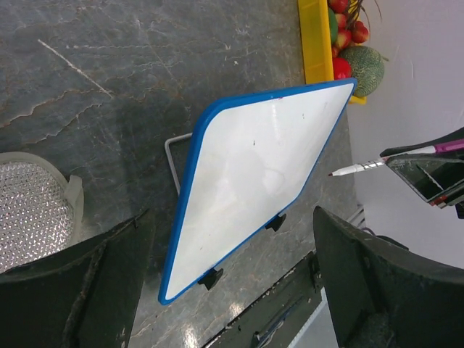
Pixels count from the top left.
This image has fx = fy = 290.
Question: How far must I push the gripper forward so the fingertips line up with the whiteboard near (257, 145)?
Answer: 3.5 in

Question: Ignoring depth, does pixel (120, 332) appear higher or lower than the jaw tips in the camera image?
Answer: Lower

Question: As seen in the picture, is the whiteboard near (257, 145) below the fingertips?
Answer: No

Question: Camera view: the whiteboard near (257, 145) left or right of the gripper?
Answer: Right

